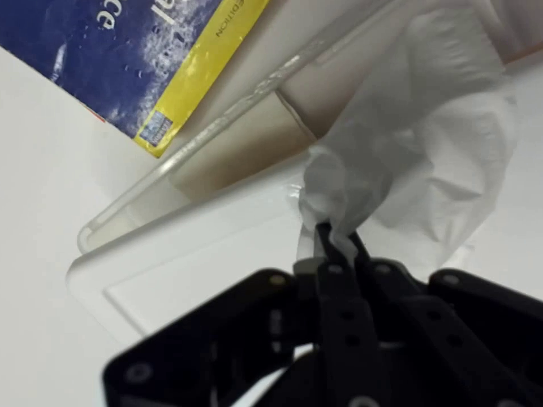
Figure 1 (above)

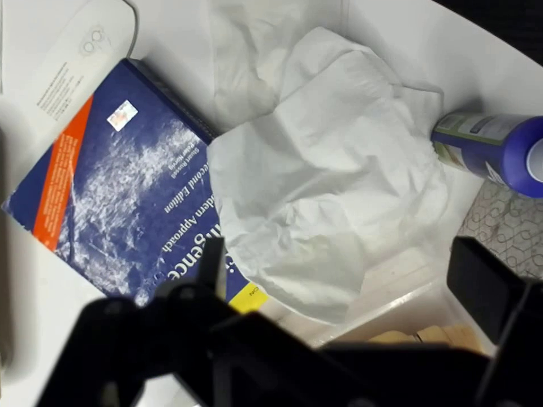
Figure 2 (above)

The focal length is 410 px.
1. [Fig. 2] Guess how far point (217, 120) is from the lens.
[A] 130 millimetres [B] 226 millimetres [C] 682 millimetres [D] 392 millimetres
D
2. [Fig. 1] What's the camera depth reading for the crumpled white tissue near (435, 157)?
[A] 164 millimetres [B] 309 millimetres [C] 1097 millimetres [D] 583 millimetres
A
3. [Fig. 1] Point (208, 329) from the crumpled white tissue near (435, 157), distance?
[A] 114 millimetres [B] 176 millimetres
A
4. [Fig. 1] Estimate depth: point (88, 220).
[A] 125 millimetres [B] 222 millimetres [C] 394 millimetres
C
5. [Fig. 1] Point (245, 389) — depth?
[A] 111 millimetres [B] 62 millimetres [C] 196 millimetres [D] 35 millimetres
A
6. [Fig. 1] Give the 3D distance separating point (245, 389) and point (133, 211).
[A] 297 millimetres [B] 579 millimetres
A
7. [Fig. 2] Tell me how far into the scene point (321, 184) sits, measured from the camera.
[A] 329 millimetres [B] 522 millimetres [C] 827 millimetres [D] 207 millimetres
A
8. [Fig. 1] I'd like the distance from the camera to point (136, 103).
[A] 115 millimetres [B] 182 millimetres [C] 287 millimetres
C
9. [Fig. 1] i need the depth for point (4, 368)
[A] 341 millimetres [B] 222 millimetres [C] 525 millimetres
C
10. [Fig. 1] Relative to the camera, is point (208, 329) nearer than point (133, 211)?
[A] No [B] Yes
B
